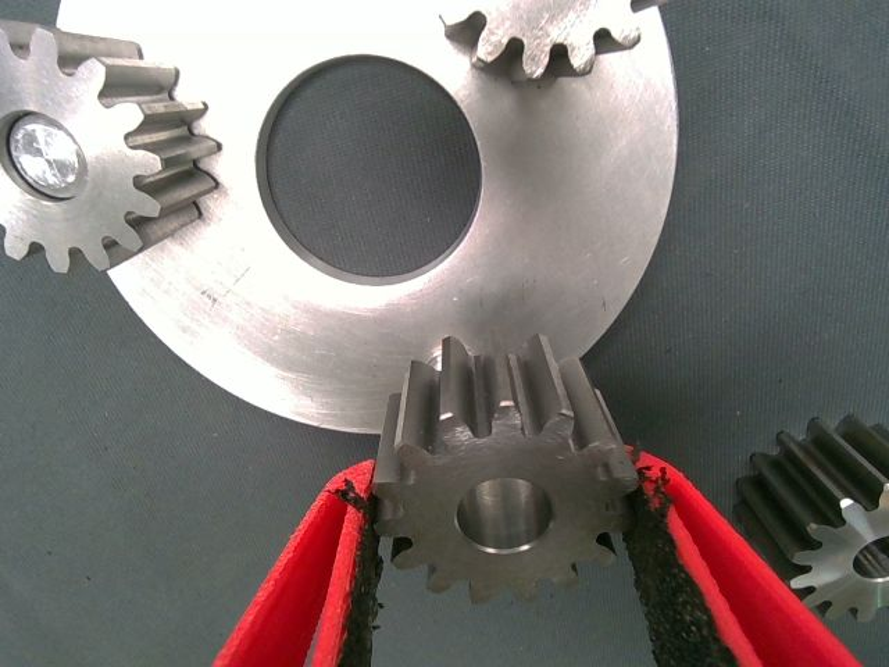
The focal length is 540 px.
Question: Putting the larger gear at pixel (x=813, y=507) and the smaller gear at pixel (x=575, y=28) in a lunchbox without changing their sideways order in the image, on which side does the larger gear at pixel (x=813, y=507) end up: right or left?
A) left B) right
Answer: B) right

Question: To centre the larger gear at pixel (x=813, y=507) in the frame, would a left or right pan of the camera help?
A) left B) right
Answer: B) right

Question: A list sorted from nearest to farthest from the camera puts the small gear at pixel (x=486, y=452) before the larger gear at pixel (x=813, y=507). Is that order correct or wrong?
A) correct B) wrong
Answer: A) correct

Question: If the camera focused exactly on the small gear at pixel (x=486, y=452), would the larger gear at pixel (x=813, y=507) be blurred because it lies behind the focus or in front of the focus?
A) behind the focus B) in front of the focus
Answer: A) behind the focus

